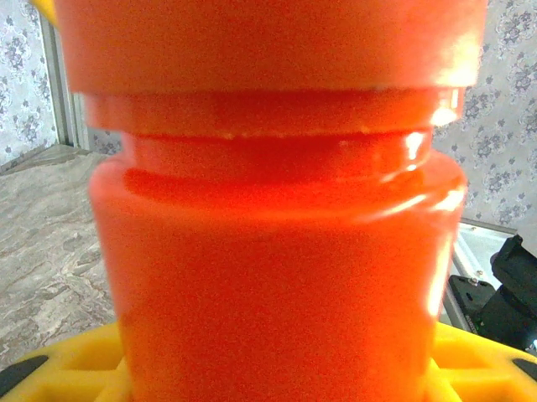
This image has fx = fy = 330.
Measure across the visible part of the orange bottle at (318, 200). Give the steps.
True size ≈ 5.9 cm
Edges: (91, 200), (461, 200)
Size in the image = 461 - 91 = 370 px
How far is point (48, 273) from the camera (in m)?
0.379
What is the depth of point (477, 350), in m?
0.068
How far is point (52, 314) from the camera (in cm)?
33.8
